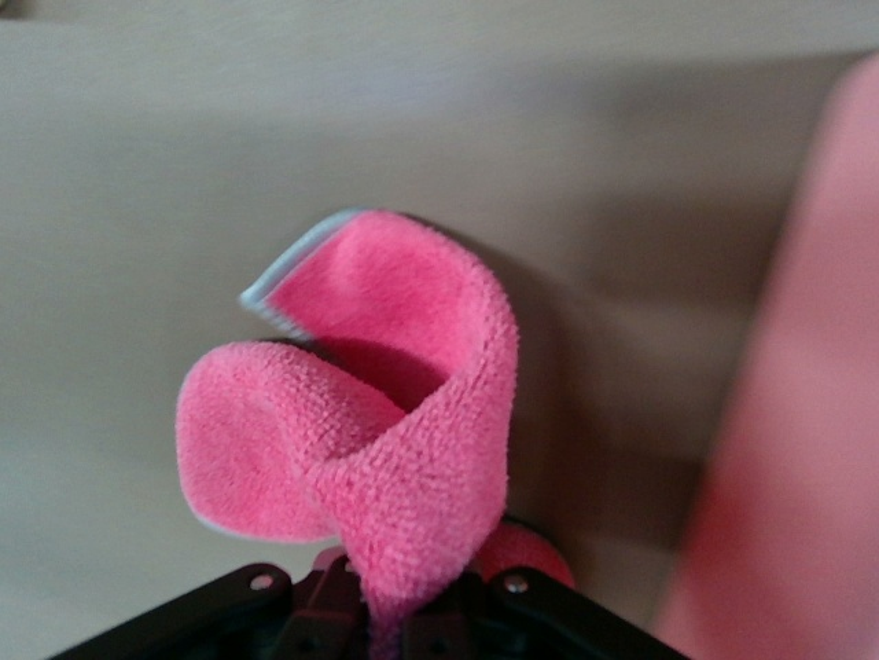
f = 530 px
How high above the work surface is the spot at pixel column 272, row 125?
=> 0.0 inches.
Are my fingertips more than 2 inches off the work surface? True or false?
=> False.
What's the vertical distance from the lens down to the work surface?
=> 6.2 inches.
